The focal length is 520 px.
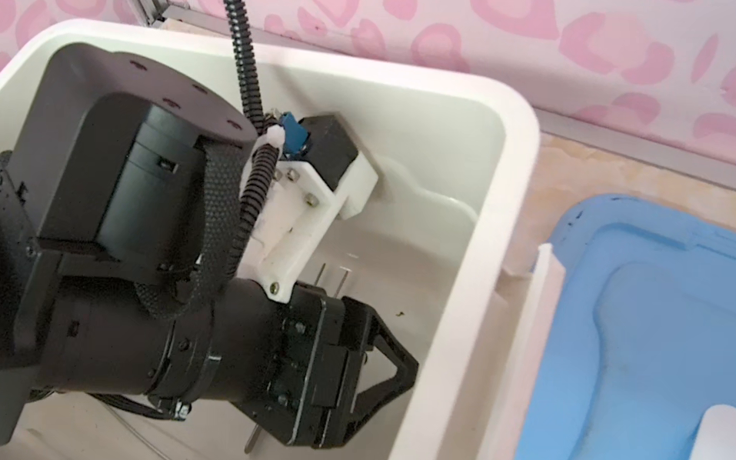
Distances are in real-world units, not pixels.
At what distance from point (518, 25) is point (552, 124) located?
0.271 ft

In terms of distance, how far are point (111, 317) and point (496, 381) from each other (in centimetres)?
13.6

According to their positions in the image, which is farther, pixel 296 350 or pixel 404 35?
pixel 404 35

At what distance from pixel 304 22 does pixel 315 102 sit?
1.040 ft

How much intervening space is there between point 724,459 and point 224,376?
0.263m

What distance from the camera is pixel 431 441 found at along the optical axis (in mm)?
167

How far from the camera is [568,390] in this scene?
1.068 ft

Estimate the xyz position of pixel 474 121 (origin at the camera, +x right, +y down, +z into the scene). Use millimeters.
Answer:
(45, -45, 244)

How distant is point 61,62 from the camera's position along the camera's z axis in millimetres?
150

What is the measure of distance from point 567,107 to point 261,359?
351mm

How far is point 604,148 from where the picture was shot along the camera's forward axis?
0.446m

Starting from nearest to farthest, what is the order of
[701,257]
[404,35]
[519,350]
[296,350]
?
[519,350] → [296,350] → [701,257] → [404,35]

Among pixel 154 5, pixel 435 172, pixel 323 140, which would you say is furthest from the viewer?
pixel 154 5

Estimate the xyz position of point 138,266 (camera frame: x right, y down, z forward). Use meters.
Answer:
(-0.077, 0.011, 0.162)

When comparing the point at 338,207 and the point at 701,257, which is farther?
the point at 701,257

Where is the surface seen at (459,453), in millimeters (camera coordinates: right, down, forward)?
(27, 66, 167)

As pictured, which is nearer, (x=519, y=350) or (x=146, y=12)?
(x=519, y=350)

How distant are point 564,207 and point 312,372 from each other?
254 mm

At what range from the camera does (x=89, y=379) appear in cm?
17.7

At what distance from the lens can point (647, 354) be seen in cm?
33.2

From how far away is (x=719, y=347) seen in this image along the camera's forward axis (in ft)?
1.083

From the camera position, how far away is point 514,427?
172mm

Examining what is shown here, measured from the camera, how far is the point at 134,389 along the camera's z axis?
192mm
